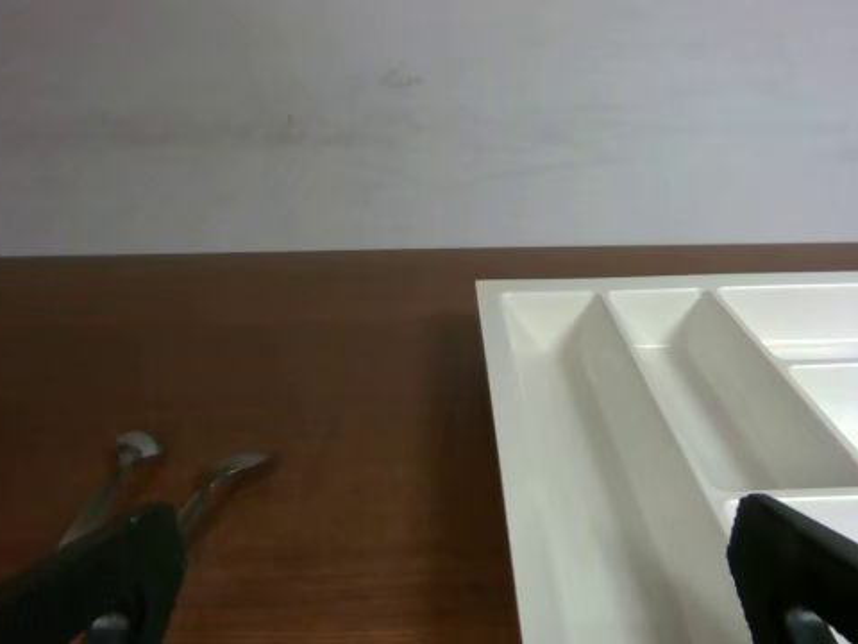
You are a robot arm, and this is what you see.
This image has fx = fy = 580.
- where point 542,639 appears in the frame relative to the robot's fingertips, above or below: below
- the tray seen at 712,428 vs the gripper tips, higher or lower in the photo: higher
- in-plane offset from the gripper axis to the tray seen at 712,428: right 16.4 cm, down 15.5 cm
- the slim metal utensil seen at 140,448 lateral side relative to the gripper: left
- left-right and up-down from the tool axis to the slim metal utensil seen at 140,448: left 19.6 cm, down 15.1 cm
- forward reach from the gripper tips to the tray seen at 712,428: 23.8 cm
